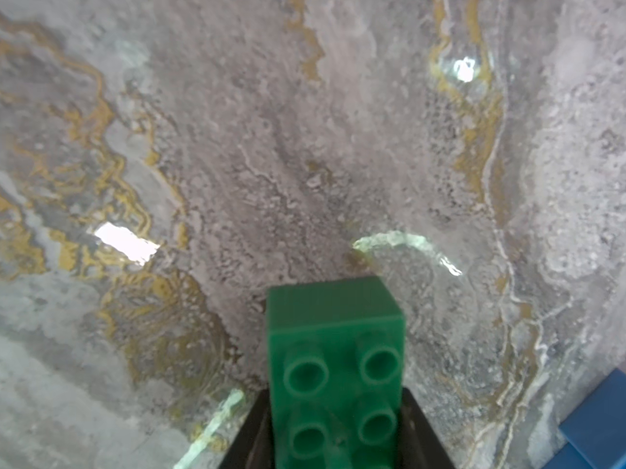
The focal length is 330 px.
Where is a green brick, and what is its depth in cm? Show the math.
Location: (335, 323)
Opposite edges: (271, 398), (400, 395)
Apparent span = √((400 - 271)² + (398 - 395)²) = 129 px
True span ≈ 3.0 cm
Distance from the camera = focal length · true span / apparent span = 330 · 3.0 / 129 = 7.7 cm
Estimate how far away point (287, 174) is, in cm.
7.9
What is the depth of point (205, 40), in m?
0.068
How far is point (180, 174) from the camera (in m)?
0.075
